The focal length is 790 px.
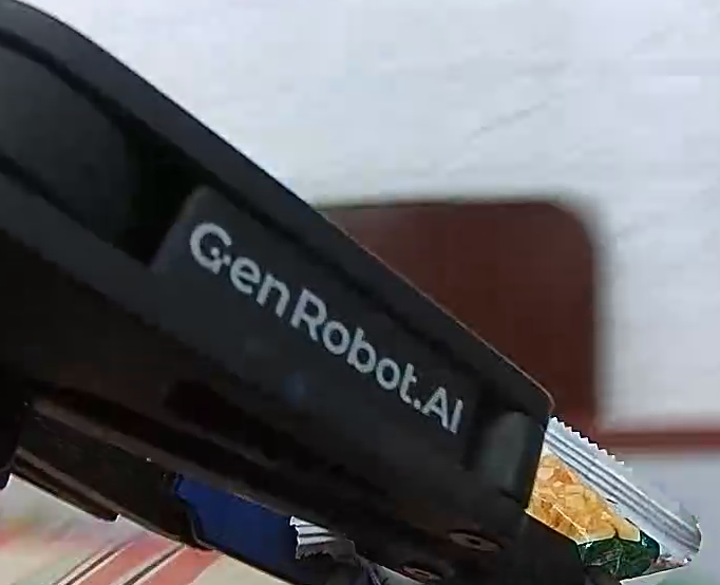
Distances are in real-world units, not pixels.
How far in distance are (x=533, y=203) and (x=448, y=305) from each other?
0.09 meters

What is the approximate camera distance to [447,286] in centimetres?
54.9

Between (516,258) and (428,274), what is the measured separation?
2.49 inches

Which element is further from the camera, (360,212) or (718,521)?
(360,212)

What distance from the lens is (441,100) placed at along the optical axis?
0.57m

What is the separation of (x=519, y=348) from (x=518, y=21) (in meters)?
0.24

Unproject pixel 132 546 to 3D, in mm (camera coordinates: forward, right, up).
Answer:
(547, -175, -183)

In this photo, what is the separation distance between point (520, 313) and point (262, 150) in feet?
0.78

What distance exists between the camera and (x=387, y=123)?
1.908ft

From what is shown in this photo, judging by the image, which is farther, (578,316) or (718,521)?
(578,316)

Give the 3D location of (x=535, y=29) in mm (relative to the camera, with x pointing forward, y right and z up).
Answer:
(552, 125, 199)

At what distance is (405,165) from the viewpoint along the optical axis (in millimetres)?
578

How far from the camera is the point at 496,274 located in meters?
0.54

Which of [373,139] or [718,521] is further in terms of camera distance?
[373,139]

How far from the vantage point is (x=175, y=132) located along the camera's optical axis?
0.07 metres

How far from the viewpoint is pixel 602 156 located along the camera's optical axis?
54.2 cm

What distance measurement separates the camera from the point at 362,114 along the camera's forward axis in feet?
1.93

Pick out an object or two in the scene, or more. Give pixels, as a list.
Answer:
- packet [607,510]
